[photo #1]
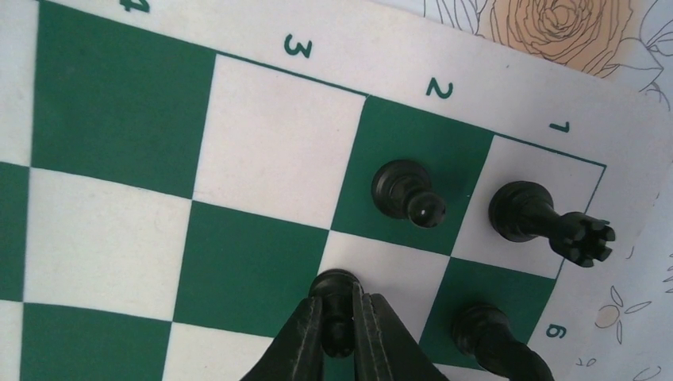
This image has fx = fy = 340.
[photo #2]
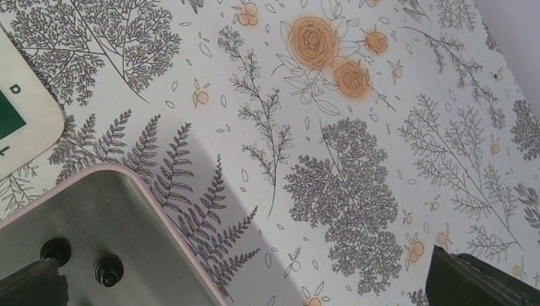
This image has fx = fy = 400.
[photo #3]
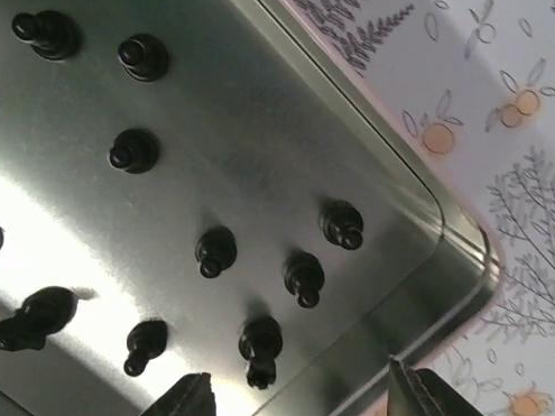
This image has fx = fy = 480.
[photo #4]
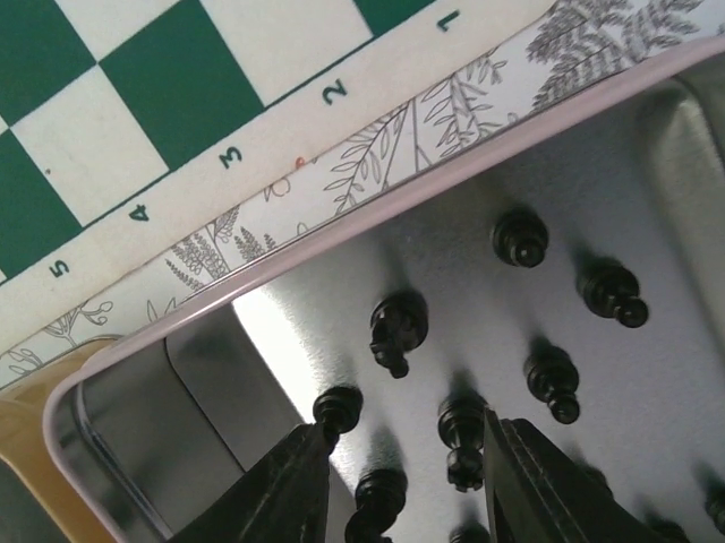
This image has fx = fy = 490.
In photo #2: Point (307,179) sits 28 centimetres from the camera.
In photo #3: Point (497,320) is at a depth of 20 centimetres.
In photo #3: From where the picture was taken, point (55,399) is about 20 centimetres away.
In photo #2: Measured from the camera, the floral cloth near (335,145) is 29 centimetres away.
